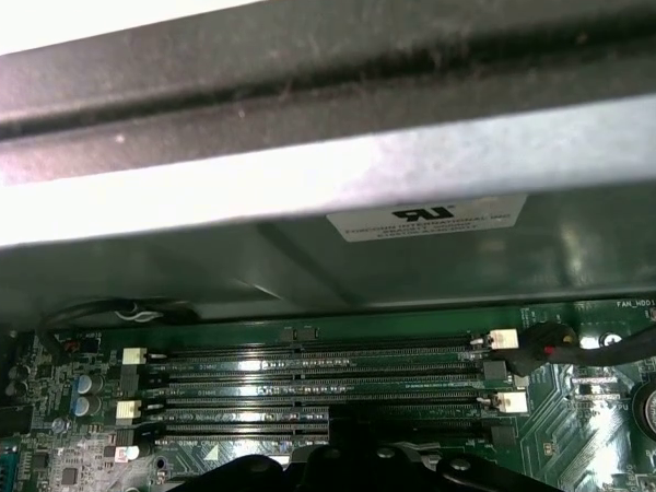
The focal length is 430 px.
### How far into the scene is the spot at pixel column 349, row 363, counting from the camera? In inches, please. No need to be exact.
The camera is 7 in from the spot at pixel column 349, row 363.

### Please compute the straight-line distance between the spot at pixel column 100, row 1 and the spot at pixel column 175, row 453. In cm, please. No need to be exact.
Straight line: 28 cm.

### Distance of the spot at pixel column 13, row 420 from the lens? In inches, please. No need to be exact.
About 7 in.

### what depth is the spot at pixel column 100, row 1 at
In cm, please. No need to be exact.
Roughly 28 cm from the viewpoint.

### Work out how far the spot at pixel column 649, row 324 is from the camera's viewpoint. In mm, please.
The depth is 153 mm.

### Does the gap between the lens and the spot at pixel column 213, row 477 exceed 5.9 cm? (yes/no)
Yes

